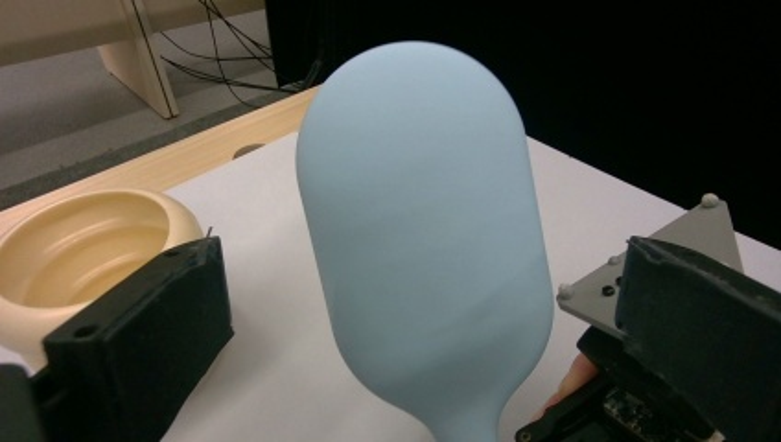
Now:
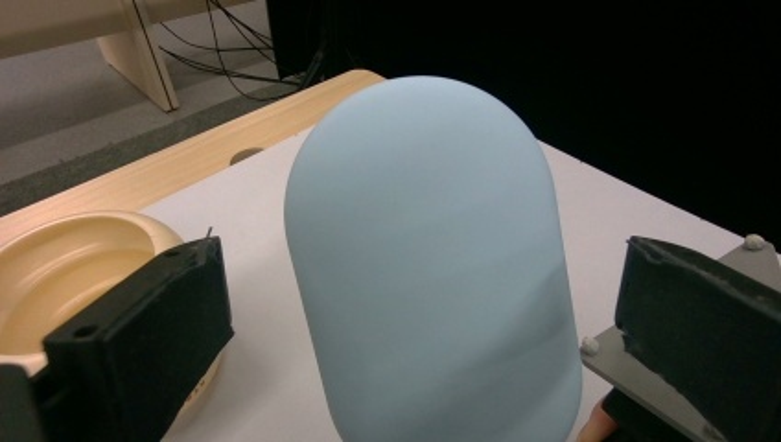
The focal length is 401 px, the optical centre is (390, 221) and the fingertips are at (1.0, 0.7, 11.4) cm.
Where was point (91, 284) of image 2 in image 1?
[108, 259]
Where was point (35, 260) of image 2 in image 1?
[55, 234]
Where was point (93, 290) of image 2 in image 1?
[110, 263]
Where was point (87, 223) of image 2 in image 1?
[105, 199]
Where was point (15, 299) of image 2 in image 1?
[36, 268]
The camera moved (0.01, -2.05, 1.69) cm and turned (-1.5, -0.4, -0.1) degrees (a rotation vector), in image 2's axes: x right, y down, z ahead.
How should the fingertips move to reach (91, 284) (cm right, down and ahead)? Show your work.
Same point in image 1: (108, 259)
Lens distortion: small
Corrected for the turn = (108, 259) rotated by (1.5, 0.4, 0.1) degrees = (113, 248)
Disparity in y = 248 - 284 = -36 px
Pixels from centre = 248 - 221 = 27 px
Depth = (focal length * move down - pixels from centre * move ahead) / disparity = (401 * (-2.05) - 27 * 1.69) / (-36) = (-822.05 - 45.63) / (-36) = -867.68 / (-36) = 24.1 cm
Right of the camera ≈ -18.2 cm
Down from the camera ≈ 3.8 cm
Offset = (right, down, depth) - fingertips = (-18.2, 3.8, 24.1) - (1.0, 0.7, 11.4) = (-19.2, 3.1, 12.7) cm
Would closing now pinch that exact spot? no
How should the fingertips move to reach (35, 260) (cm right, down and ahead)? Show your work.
Same point in image 1: (55, 234)
Lens distortion: small
Corrected for the turn = (55, 234) rotated by (1.5, 0.4, 0.1) degrees = (60, 223)
Disparity in y = 223 - 260 = -37 px
Pixels from centre = 223 - 221 = 2 px
Depth = (focal length * move down - pixels from centre * move ahead) / disparity = (401 * (-2.05) - 2 * 1.69) / (-37) = (-822.05 - 3.38) / (-37) = -825.43 / (-37) = 22.3 cm
Right of the camera ≈ -20.0 cm
Down from the camera ≈ 2.2 cm
Offset = (right, down, depth) - fingertips = (-20.0, 2.2, 22.3) - (1.0, 0.7, 11.4) = (-21.0, 1.5, 10.9) cm
Would closing now pinch that exact spot? no
